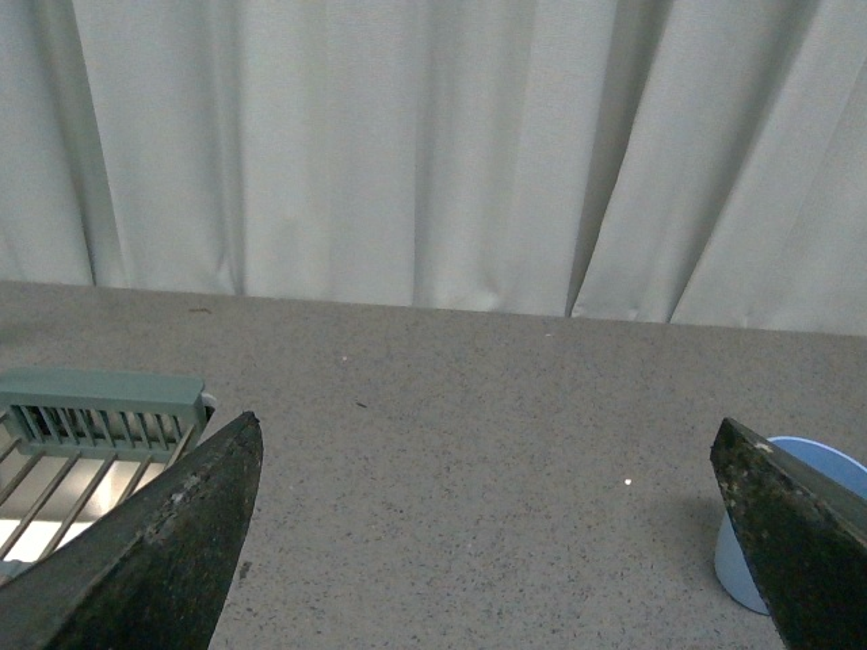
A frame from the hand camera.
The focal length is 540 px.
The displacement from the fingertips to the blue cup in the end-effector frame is 25.2 centimetres right, 18.0 centimetres down and 17.5 centimetres forward.
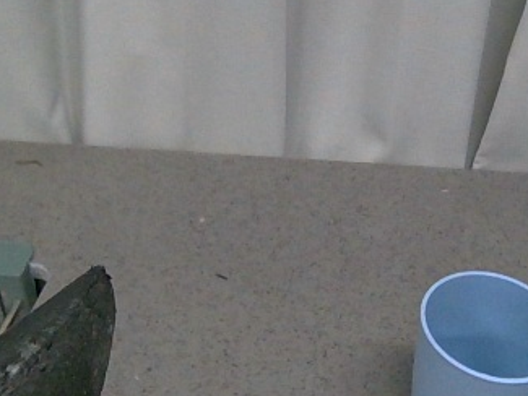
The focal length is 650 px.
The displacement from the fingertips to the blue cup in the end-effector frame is 9.6 centimetres right, 21.9 centimetres down and 21.0 centimetres forward.
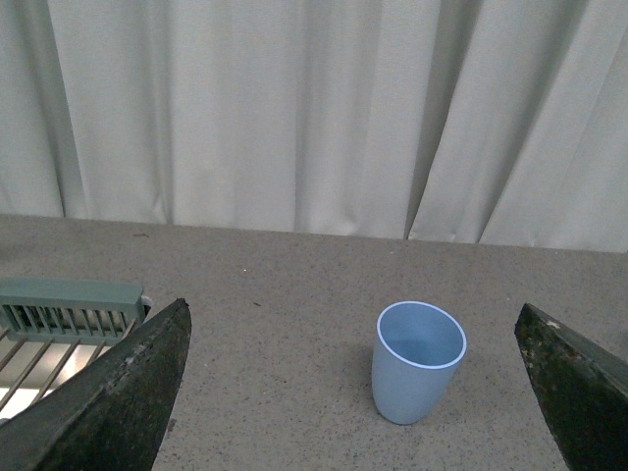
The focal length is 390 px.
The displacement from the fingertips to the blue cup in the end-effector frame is 9.7 centimetres right, 22.6 centimetres down and 21.0 centimetres forward.
